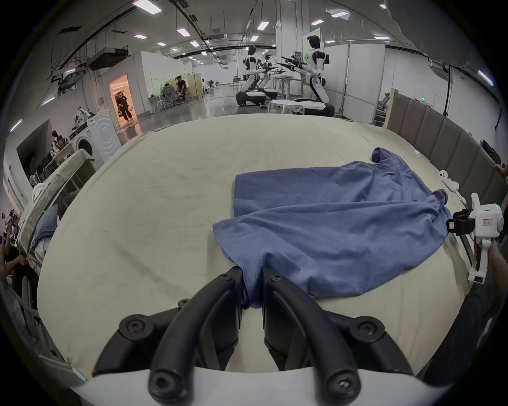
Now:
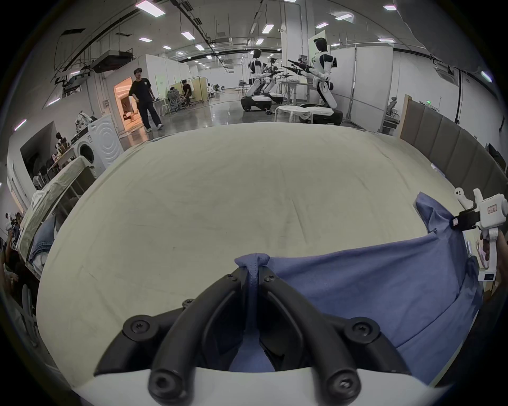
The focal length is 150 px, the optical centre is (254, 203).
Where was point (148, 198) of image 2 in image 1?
[160, 170]
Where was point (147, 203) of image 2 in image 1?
[159, 174]
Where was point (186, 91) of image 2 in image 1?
[182, 86]
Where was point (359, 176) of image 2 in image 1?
[338, 153]
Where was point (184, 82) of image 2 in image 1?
[179, 78]
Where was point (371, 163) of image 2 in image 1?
[351, 144]
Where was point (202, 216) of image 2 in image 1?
[208, 177]
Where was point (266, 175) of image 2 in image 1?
[259, 150]
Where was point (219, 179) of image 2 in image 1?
[220, 154]
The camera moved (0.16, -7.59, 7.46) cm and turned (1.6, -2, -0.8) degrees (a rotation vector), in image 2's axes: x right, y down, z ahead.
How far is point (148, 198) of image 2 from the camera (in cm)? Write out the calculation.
Same point in image 1: (160, 170)
Lens distortion: too large to triangulate
Depth ≈ 31.6 cm
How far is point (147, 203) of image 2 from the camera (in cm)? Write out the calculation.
Same point in image 1: (159, 174)
Lens distortion: too large to triangulate
Depth ≈ 30.3 cm
